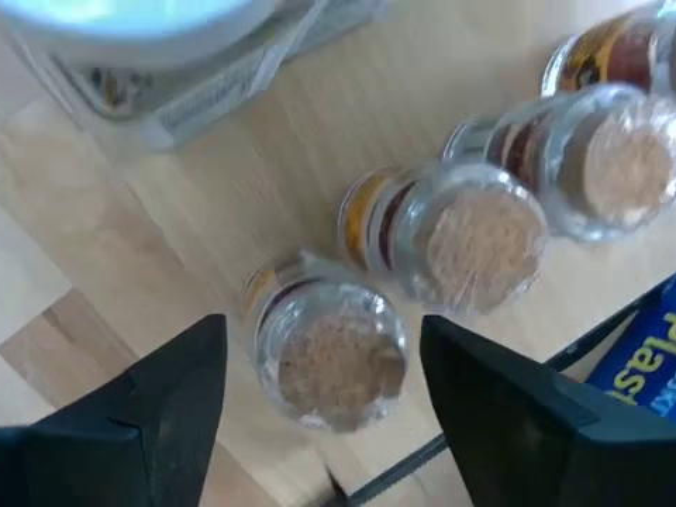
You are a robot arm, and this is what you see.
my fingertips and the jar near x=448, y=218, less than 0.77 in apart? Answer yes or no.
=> No.
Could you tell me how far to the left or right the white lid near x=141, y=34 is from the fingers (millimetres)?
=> Left: 25 mm.
